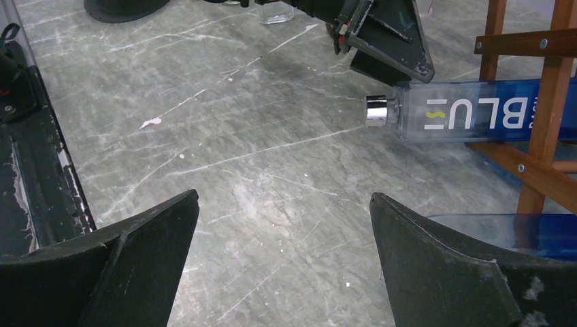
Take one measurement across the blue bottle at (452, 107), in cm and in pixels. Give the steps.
Real span ≈ 5.7 cm
Opposite edges: (452, 82), (453, 141)
Span in pixels = √((453 - 452)² + (141 - 82)²) = 59 px
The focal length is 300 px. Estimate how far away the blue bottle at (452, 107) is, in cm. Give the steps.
Distance = focal length × real span / span in pixels = 300 × 5.7 / 59 = 29.0 cm
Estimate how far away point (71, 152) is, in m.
0.42
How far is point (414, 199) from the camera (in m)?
0.34
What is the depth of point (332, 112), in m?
0.41
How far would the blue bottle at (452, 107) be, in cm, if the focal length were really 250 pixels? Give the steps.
Distance = focal length × real span / span in pixels = 250 × 5.7 / 59 = 24.2 cm
